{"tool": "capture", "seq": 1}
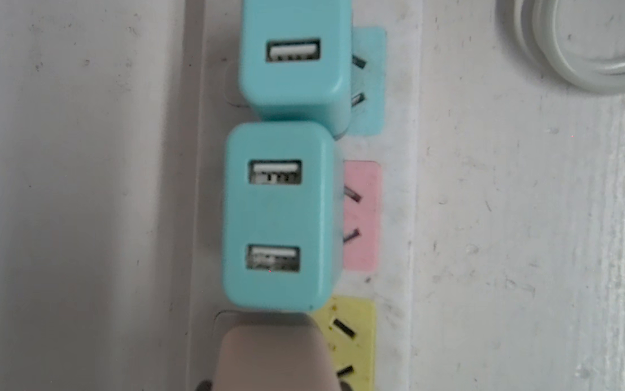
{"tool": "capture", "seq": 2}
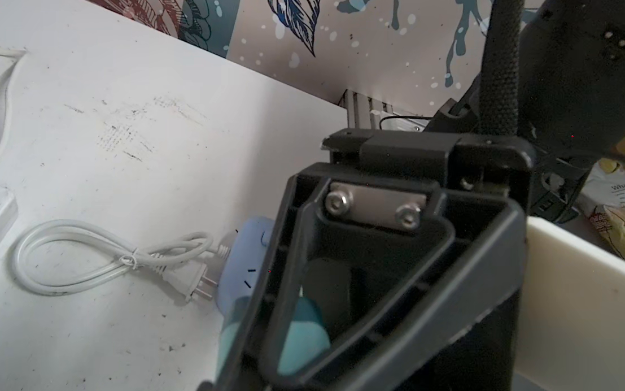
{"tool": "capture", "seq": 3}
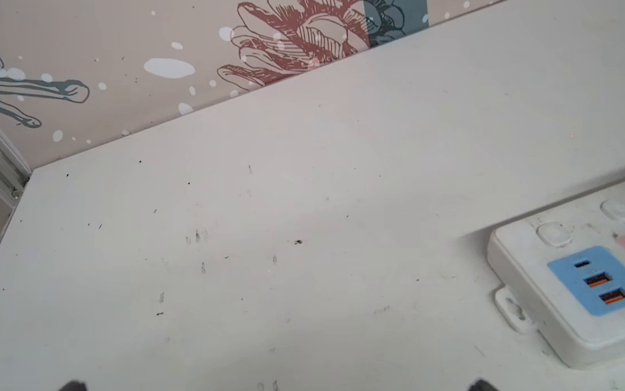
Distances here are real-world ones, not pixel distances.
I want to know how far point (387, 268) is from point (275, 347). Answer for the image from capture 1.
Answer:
~5.5 centimetres
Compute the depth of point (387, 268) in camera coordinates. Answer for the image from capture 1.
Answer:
~12.8 centimetres
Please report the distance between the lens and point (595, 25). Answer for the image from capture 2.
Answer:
~15.1 centimetres
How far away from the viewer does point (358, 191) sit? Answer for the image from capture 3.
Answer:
~34.7 centimetres
